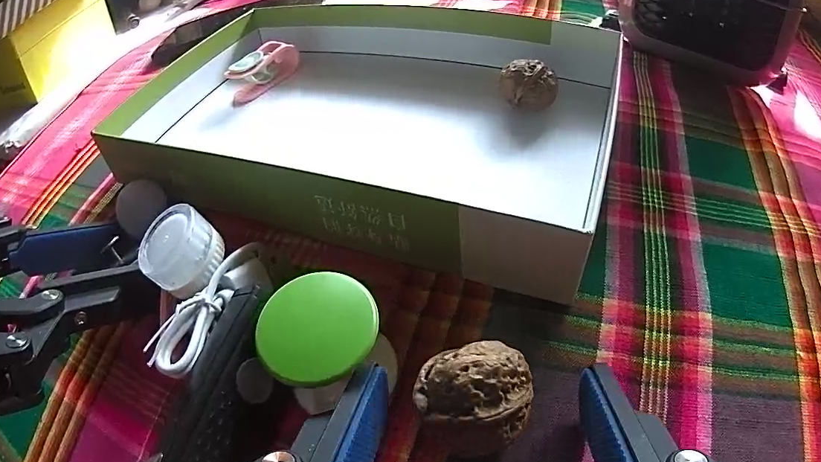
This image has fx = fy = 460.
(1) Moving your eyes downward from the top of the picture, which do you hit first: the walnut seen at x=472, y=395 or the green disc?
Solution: the green disc
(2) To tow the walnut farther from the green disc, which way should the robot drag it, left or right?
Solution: right
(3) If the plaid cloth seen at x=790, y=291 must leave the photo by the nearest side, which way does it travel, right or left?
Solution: right
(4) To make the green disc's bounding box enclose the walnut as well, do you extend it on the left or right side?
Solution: right
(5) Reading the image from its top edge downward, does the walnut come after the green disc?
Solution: yes
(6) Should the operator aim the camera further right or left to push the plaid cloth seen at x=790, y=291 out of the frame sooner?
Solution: left
